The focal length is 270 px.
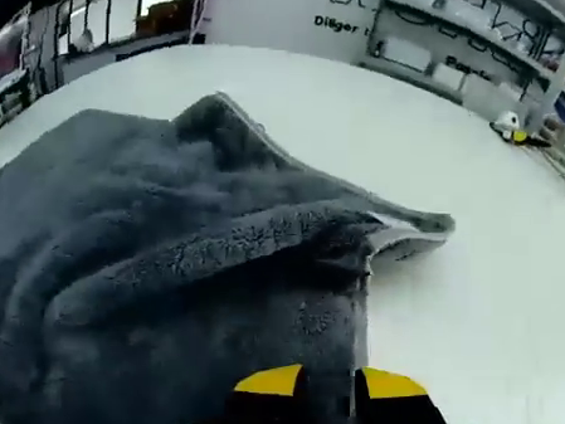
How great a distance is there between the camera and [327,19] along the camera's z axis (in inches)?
83.50

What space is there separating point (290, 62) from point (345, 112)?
46.0 cm

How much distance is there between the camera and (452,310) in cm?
13.8

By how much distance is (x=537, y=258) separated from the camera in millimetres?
187

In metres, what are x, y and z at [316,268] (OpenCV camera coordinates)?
(0.018, 0.030, 0.139)

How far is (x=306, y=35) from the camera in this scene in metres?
2.292

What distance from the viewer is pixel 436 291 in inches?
5.90

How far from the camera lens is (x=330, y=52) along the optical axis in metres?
2.323

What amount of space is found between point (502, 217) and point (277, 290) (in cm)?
28.3

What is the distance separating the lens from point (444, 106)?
2.201 ft

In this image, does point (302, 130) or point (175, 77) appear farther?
point (175, 77)

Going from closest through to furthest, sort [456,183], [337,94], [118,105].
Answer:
[456,183], [118,105], [337,94]

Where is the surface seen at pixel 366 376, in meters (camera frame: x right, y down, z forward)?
(0.031, 0.063, 0.084)

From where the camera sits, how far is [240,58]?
0.718 metres

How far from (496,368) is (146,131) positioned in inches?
15.38

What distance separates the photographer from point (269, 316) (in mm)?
126

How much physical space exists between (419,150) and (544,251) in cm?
21.8

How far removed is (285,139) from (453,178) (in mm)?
212

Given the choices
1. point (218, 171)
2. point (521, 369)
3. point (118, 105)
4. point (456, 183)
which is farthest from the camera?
point (118, 105)

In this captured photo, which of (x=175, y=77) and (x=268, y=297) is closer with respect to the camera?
(x=268, y=297)

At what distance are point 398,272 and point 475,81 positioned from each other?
145.4 cm

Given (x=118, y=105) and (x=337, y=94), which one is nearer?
(x=118, y=105)

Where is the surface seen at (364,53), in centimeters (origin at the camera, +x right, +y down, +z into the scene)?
(72.6, -159.9, 220.4)
